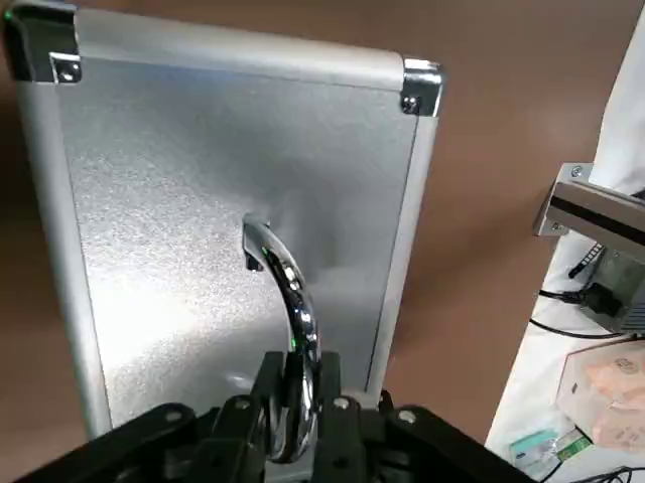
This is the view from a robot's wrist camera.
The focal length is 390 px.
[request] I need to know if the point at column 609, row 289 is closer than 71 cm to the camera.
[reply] yes
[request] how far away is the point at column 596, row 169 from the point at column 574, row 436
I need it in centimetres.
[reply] 45.2
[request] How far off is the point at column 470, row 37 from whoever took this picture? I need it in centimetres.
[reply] 30.9
